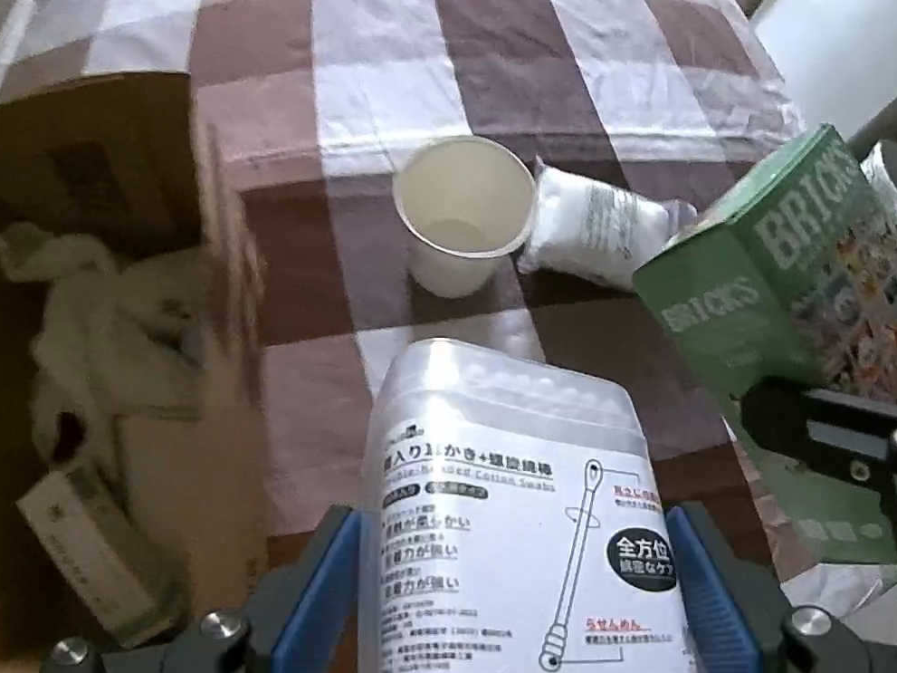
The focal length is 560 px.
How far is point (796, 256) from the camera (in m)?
0.12
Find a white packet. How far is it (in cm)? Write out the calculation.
Position in the image: (605, 224)
Endpoints: (590, 281), (618, 188)
Apparent span = √((618 - 590)² + (281 - 188)²) = 97 px
True span ≈ 5.8 cm
Depth = focal length × true span / apparent span = 560 × 5.8 / 97 = 33.5 cm
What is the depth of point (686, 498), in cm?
34.2
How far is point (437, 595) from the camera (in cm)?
8.6
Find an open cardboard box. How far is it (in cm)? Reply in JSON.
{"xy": [71, 269], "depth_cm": 21.3}
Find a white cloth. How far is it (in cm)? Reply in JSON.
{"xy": [98, 314], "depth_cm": 21.8}
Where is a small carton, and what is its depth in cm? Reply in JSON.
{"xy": [89, 541], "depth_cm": 19.6}
